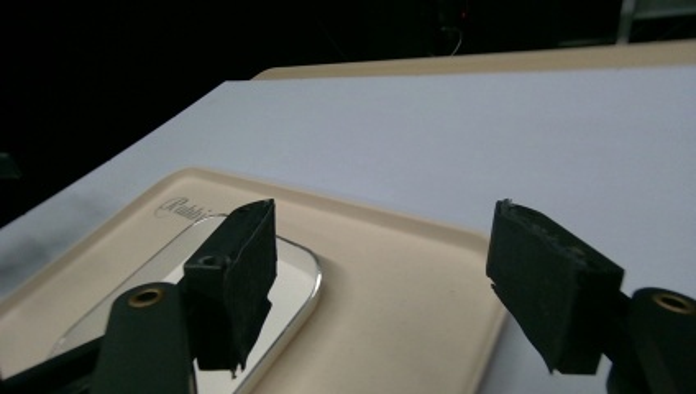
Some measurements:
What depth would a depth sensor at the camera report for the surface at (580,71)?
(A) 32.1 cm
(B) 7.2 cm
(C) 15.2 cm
A
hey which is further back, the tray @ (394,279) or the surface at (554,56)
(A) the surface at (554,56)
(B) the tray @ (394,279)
A
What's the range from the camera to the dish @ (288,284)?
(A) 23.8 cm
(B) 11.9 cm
A
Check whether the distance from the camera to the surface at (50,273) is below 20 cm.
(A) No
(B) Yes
A
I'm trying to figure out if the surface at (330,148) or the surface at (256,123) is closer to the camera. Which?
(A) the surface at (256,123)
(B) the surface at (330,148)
B
